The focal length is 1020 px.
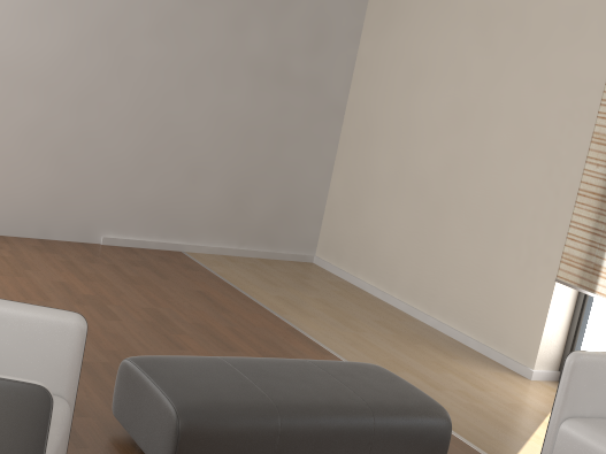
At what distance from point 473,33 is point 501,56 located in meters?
0.37

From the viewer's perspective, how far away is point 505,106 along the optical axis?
6775 millimetres

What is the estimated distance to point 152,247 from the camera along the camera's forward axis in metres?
7.83

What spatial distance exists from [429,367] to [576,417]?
1.76 m

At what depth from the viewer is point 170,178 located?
778 centimetres

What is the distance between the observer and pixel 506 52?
22.4 ft

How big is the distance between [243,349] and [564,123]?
242cm

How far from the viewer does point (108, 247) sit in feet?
24.8

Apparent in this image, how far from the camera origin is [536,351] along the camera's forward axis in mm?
6334

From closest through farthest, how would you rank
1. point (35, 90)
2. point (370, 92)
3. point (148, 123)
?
point (35, 90), point (148, 123), point (370, 92)

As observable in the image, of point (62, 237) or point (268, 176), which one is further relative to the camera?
point (268, 176)

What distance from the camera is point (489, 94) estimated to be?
6922mm

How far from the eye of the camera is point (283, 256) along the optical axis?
8433mm

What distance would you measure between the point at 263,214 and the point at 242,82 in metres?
1.10

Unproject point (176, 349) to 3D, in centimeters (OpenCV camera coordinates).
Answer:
(-68, 66, 545)

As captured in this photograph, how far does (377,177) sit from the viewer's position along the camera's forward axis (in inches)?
312

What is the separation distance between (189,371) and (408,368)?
227 cm

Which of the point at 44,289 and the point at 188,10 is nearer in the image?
the point at 44,289

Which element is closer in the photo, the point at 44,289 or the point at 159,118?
the point at 44,289

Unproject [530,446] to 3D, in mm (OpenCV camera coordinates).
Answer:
(1126, 1089, 5097)

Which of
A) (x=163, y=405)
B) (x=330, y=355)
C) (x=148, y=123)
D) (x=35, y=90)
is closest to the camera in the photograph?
(x=163, y=405)

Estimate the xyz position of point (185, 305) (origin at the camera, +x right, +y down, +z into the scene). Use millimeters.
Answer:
(-740, 493, 6396)

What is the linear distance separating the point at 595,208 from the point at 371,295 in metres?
2.21
